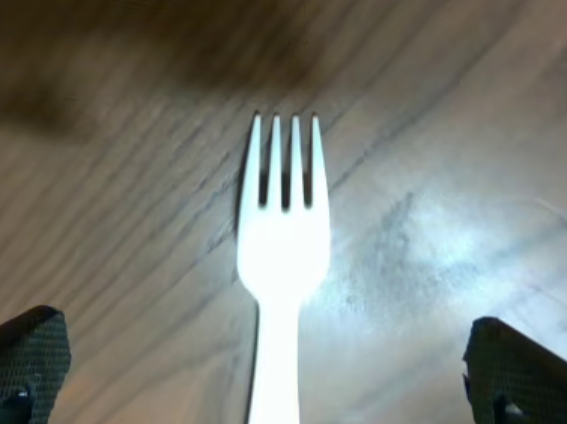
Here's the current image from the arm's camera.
The lateral offset of the white fork at (283,233) from the gripper fingertips is 0.6 cm right.
Counting only the direction the gripper points, the white fork at (283,233) is ahead of the jaw tips by 5.0 cm.
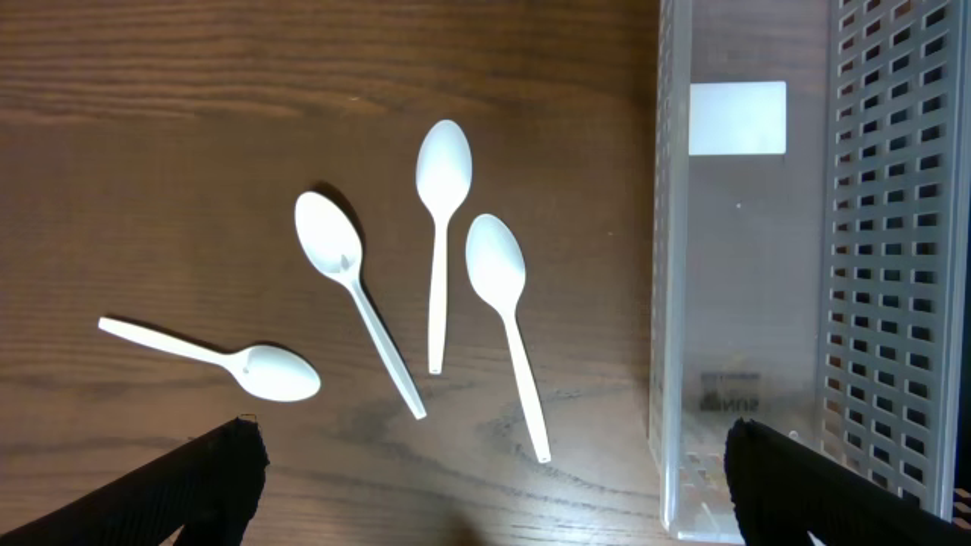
The lateral offset of the white plastic utensil at (443,173) from the gripper fingertips is 2.9 cm left.
Counting only the direction the gripper points, the spoon at (493,255) is ahead of the jaw tips by 22.6 cm.
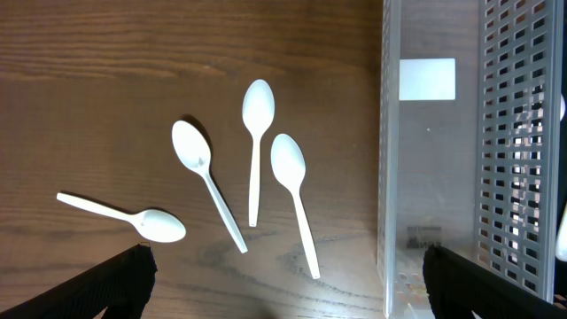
The lateral offset of the white plastic spoon at (259,105) from the gripper fingertips is 3.0 cm left.
Counting only the direction the gripper points, the white plastic spoon at (259,105) is ahead of the jaw tips by 24.9 cm.
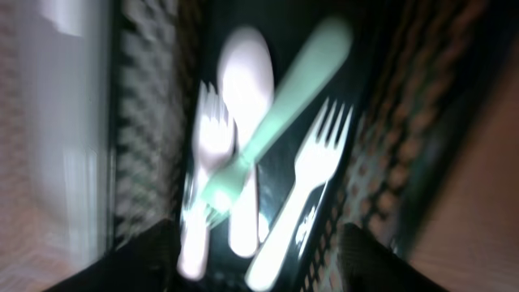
The lateral offset of the white fork at (319,153) from the gripper fingertips is 4.2 cm right.
Counting only the direction the gripper points, the white fork at (319,153) is ahead of the jaw tips by 9.0 cm.
